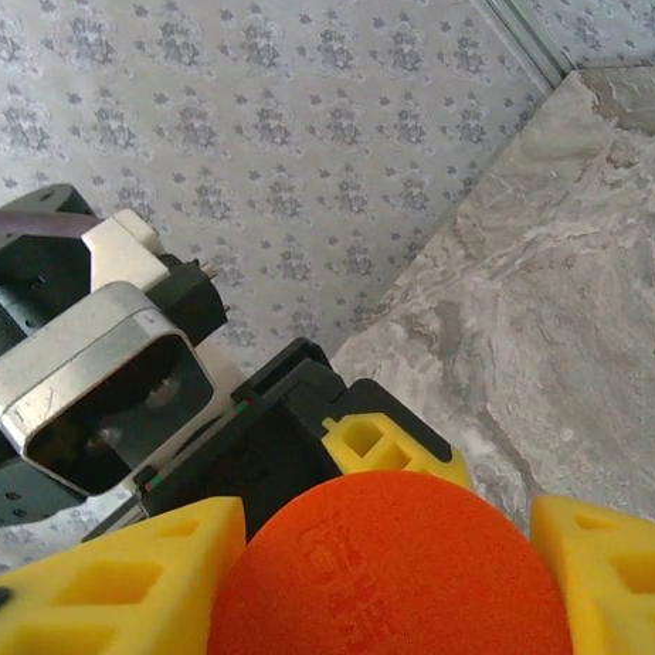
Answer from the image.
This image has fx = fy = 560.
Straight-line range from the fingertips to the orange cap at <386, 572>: 1.1 centimeters.
